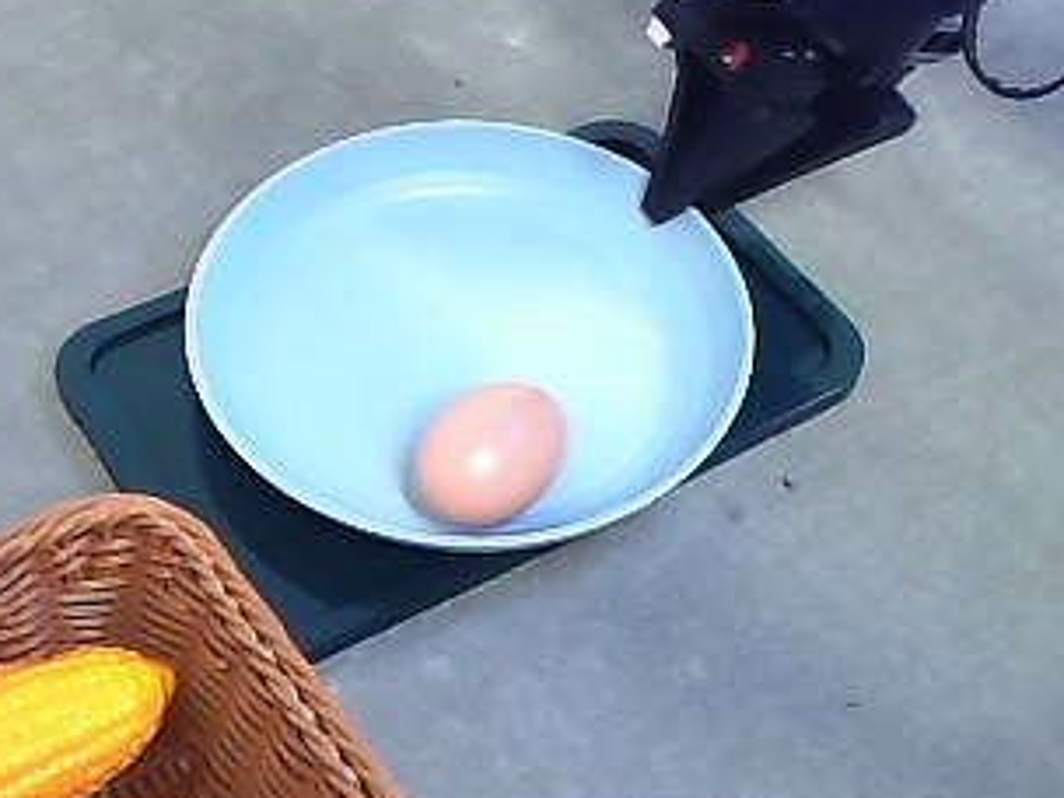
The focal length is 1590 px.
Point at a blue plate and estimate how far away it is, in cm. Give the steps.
Pixel: (425, 260)
Endpoints: (187, 336), (750, 336)
Size in pixels = 750 - 187 = 563 px
Actual size ≈ 20.2 cm
Distance = focal length * actual size / size in pixels = 1590 * 20.2 / 563 = 57.0 cm
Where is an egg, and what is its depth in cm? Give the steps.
Pixel: (488, 453)
Endpoints: (429, 513), (548, 394)
Size in pixels = sqrt((548 - 429)^2 + (513 - 394)^2) = 168 px
Actual size ≈ 6.0 cm
Distance = focal length * actual size / size in pixels = 1590 * 6.0 / 168 = 56.8 cm
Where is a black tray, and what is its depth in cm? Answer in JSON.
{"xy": [337, 582], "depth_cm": 53.1}
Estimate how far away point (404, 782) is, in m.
0.49
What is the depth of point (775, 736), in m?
0.51
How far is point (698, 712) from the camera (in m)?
0.51
